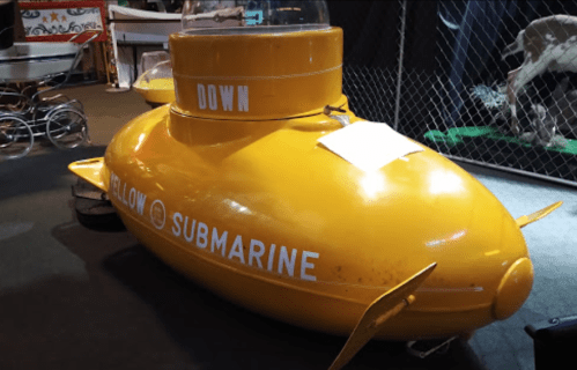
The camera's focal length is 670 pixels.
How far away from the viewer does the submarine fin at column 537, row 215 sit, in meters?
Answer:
2.30 metres
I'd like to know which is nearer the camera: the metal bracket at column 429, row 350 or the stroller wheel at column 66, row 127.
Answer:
the metal bracket
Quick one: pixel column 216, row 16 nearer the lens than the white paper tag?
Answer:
no
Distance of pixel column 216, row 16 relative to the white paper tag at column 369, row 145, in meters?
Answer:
0.96 metres
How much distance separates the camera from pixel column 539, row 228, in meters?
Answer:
3.08 metres
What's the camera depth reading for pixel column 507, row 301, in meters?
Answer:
1.99 metres
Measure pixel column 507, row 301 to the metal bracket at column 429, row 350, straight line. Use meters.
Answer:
0.35 metres
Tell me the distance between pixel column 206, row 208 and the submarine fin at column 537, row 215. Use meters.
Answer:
1.12 metres
